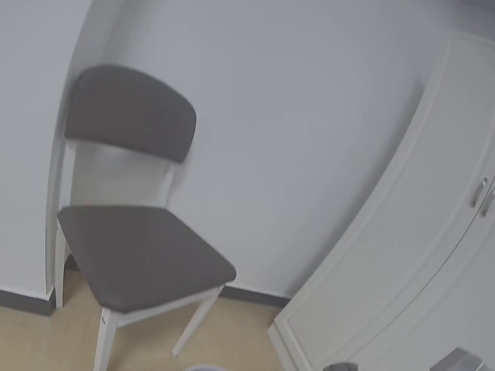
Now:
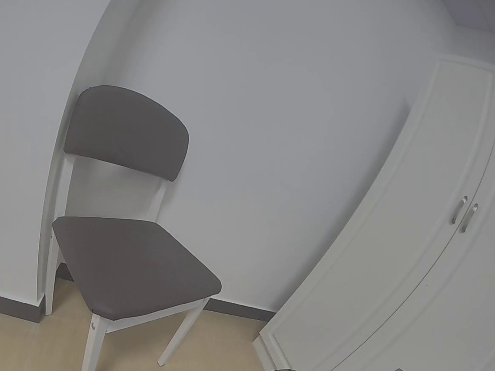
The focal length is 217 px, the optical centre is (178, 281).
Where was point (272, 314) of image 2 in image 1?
[287, 300]
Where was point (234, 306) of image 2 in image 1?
[248, 293]
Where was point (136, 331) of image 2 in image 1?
[148, 321]
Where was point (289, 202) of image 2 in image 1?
[304, 183]
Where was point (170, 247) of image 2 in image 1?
[182, 233]
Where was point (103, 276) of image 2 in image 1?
[112, 266]
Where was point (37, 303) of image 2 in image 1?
[47, 296]
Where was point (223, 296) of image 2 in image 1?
[238, 283]
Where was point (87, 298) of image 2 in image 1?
[96, 291]
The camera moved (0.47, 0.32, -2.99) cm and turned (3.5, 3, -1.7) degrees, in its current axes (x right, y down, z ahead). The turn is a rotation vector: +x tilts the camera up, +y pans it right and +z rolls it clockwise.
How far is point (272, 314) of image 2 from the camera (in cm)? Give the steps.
Match in image 1: (287, 300)
Lens distortion: too large to triangulate
Estimated depth ≈ 137.2 cm
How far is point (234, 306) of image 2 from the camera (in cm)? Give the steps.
Match in image 1: (248, 293)
Lens distortion: small
With the camera's turn undone = (248, 293) rotated by (-3.5, -3, 1.7) degrees = (235, 308)
Parallax in y = 308 - 306 = 2 px, too small to triangulate
Estimated depth ≈ 125.8 cm
